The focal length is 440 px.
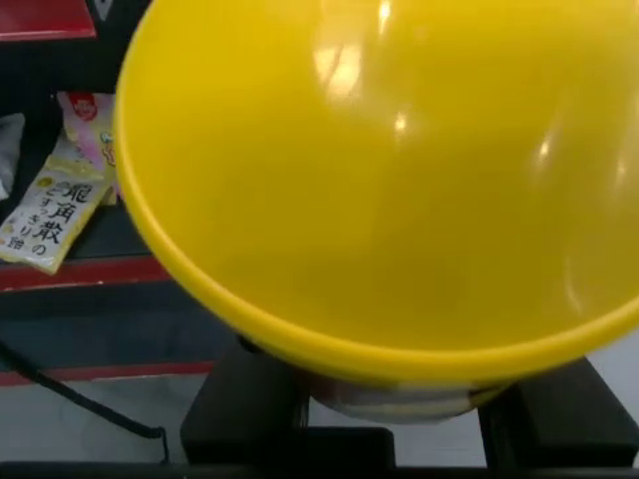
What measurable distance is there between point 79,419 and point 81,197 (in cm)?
59.2

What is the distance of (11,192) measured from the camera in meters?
0.739

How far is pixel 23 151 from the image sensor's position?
31.16 inches

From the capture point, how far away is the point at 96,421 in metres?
1.014

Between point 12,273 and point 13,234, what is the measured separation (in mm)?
59

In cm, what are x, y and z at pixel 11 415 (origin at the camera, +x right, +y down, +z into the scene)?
(-69.4, 40.0, 103.1)

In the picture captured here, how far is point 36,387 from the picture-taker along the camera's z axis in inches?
41.23

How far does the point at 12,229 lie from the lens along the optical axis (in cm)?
68.4

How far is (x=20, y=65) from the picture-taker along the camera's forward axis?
71.8cm

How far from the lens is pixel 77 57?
70.4cm

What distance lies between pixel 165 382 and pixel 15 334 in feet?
1.143

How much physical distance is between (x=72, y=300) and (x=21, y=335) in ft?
0.416

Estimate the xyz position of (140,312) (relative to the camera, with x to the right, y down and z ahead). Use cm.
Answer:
(-41.0, 16.7, 103.2)

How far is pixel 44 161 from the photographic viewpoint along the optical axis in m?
0.773

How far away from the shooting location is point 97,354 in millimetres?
1000

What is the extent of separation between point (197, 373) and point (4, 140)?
0.623 m

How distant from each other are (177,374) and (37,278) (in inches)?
19.12

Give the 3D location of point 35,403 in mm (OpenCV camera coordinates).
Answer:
(-646, 376, 1036)
